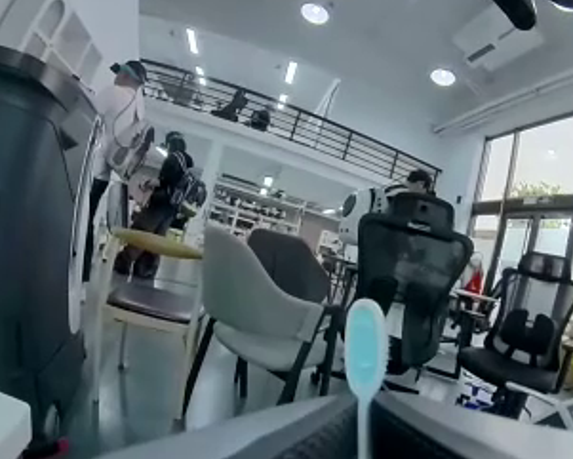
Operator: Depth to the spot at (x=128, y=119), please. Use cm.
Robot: The depth is 152.6 centimetres.
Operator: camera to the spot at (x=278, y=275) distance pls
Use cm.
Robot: I'd estimate 119.1 centimetres.
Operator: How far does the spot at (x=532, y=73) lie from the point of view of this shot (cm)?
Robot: Approximately 352.6 centimetres.
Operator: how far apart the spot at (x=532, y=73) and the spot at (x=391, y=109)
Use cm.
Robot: Around 293.0 centimetres.
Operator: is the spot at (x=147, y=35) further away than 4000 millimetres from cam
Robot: yes
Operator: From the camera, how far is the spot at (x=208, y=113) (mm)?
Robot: 5448 millimetres, roughly.
